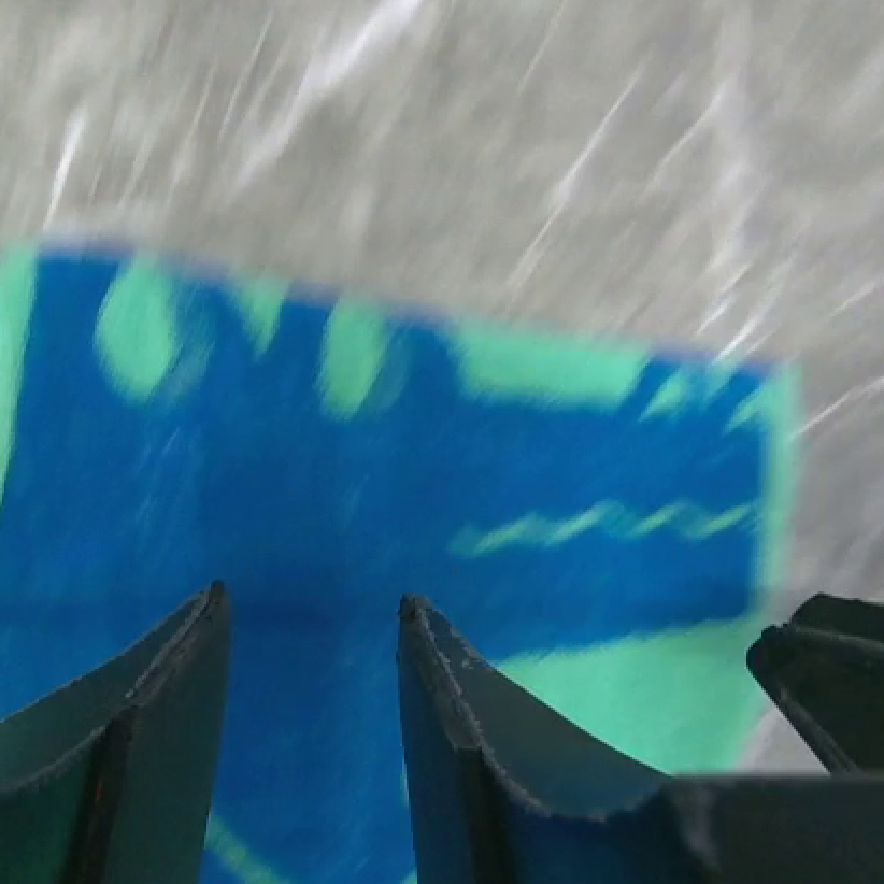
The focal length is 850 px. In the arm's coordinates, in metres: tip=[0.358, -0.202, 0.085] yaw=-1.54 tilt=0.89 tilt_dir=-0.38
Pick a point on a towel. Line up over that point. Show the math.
Towel: pixel (149, 429)
Spot straight below the gripper: (207, 561)
Error right in the picture ~ -0.014 m
Error up in the picture ~ 0.032 m
Picture right, in the arm's axes = (cos(yaw), sin(yaw)) = (cos(-1.54), sin(-1.54)) = (0.031, -1.000)
Picture up, in the arm's axes = (-sin(yaw), cos(yaw)) = (1.000, 0.031)
Move = error right * picture right + error up * picture up = -0.014 * (0.031, -1.000) + 0.032 * (1.000, 0.031) = (0.032, 0.015) m
Goal = tip + move = (0.358, -0.202) + (0.032, 0.015) = (0.390, -0.187) m
Distance to move = sqrt(0.032**2 + 0.015**2) = 0.035 m
Lined up to begin with (within 0.02 m)? 0.035 >= 0.02, so no
